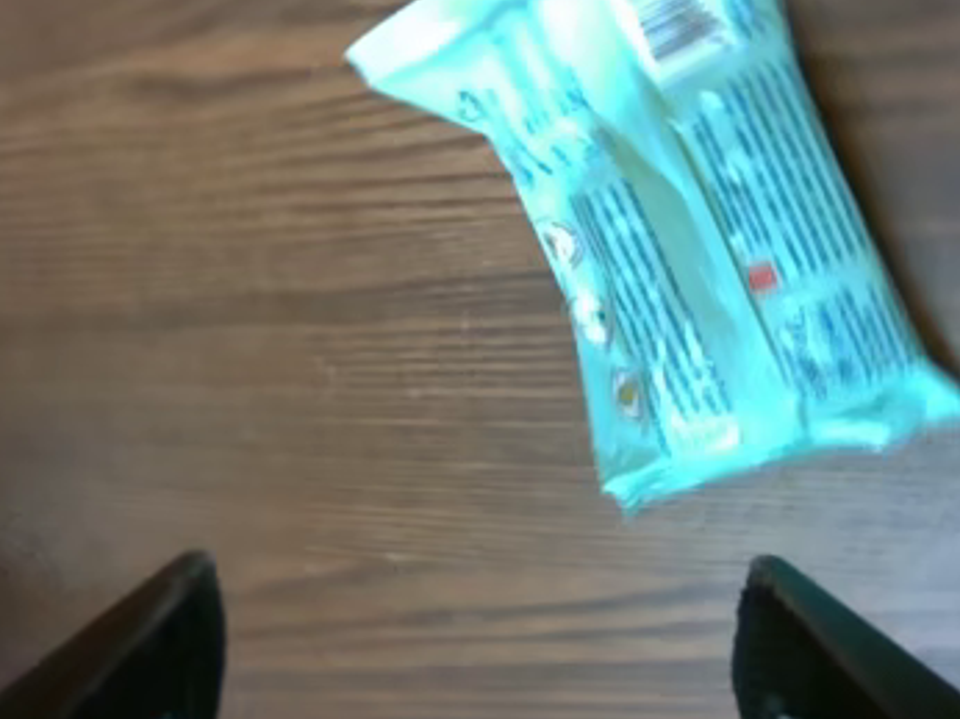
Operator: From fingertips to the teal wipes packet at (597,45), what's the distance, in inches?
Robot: Approximately 4.6 in.
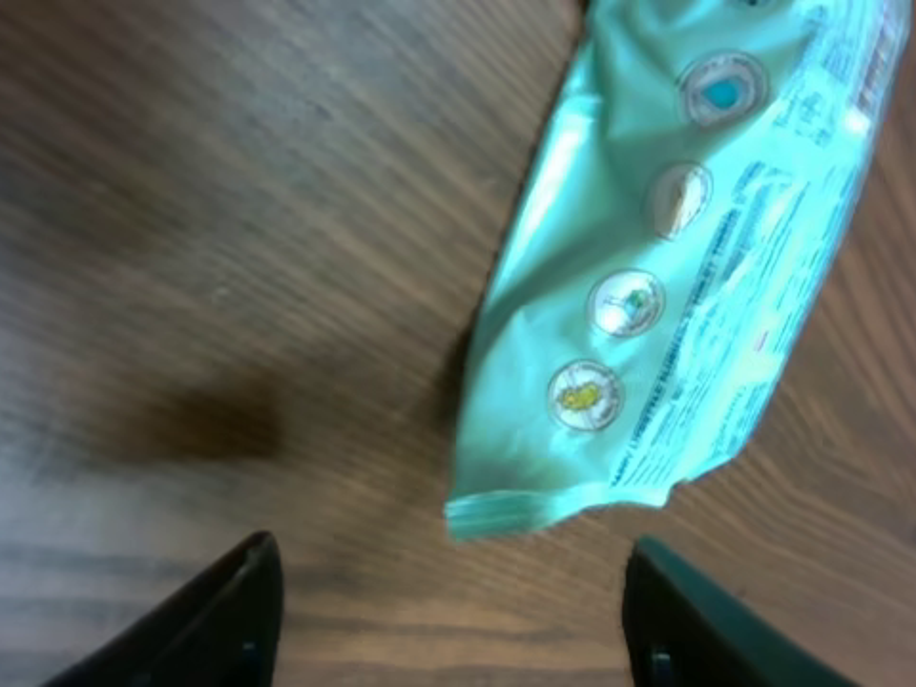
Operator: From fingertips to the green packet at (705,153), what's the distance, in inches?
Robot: Approximately 3.0 in.
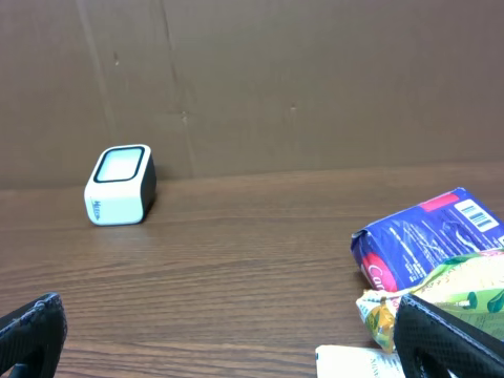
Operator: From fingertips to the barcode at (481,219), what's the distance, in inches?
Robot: Approximately 11.9 in.
